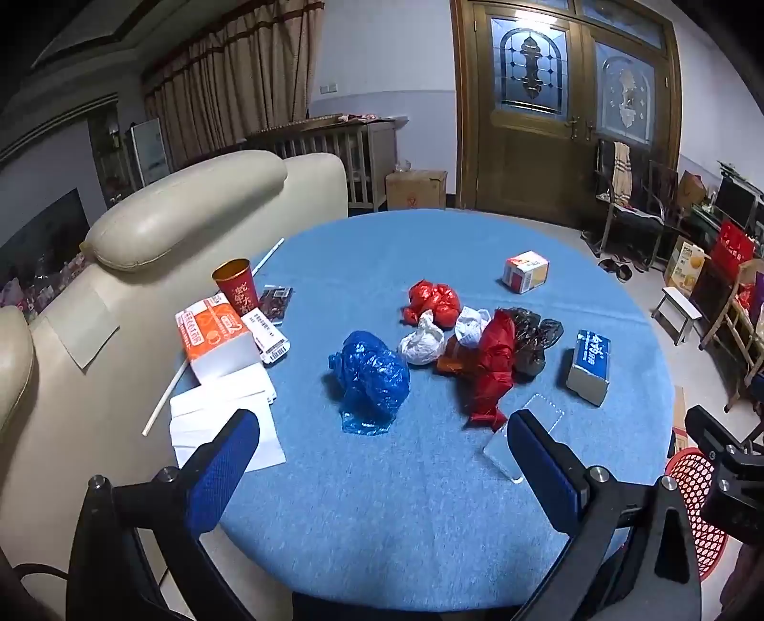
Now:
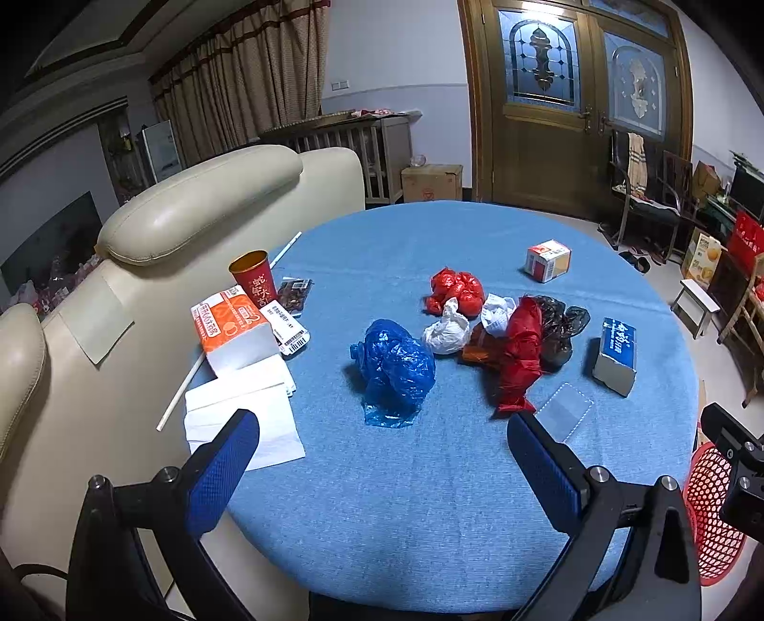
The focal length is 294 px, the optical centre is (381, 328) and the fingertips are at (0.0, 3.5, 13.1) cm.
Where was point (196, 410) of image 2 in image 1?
[180, 416]
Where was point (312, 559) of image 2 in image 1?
[294, 561]
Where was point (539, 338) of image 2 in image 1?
[511, 351]
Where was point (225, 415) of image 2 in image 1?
[213, 420]
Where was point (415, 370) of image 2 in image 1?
[390, 381]
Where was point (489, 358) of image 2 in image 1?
[463, 368]
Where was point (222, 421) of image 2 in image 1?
[214, 424]
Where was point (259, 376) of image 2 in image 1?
[241, 384]
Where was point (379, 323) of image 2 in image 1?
[357, 335]
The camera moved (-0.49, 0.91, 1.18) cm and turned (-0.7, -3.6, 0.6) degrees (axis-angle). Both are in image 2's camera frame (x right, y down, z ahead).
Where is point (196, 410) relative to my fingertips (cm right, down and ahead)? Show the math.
Match in image 1: (180, 416)
Lens distortion: too large to triangulate
Estimated depth ≈ 27.7 cm
Right of the camera ≈ -21.1 cm
Down from the camera ≈ 9.4 cm
Offset = (right, down, depth) - fingertips = (-21.1, 9.4, 27.7) - (0.0, 3.5, 13.1) = (-21.1, 5.9, 14.6) cm
Between the fingers? no
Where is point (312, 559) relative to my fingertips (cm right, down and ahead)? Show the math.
Match in image 1: (294, 561)
Lens distortion: too large to triangulate
Estimated depth ≈ 18.9 cm
Right of the camera ≈ -6.0 cm
Down from the camera ≈ 19.9 cm
Offset = (right, down, depth) - fingertips = (-6.0, 19.9, 18.9) - (0.0, 3.5, 13.1) = (-6.0, 16.4, 5.8) cm
Between the fingers? no
